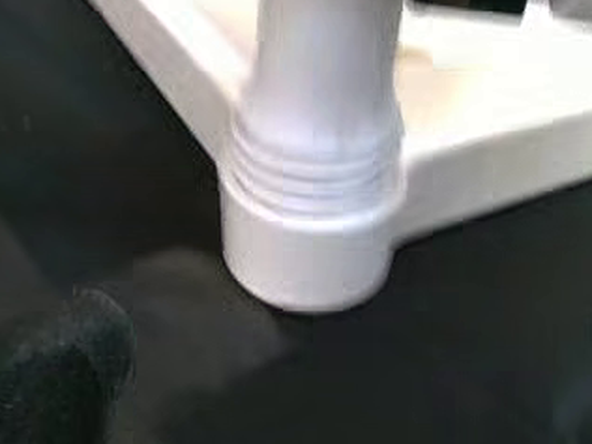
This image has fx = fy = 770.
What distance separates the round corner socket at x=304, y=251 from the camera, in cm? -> about 21.2 centimetres
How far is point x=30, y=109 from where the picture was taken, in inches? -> about 11.5 inches
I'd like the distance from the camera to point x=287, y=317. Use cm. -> about 22.6 centimetres
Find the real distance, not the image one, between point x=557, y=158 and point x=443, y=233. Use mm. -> about 50 millimetres
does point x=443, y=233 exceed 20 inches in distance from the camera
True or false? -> false
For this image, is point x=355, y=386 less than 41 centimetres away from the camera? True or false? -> true
